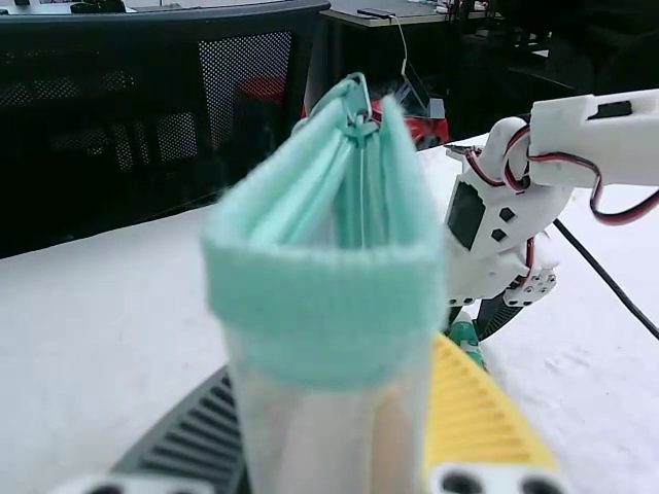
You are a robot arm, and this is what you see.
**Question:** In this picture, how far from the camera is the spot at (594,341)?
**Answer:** About 33.6 centimetres.

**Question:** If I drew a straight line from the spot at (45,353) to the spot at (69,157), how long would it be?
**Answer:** About 29.7 centimetres.

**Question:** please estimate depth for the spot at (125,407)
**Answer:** About 29.9 centimetres.

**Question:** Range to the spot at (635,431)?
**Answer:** About 27.4 centimetres.

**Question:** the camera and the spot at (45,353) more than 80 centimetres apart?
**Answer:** No.

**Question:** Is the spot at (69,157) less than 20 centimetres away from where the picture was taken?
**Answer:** No.

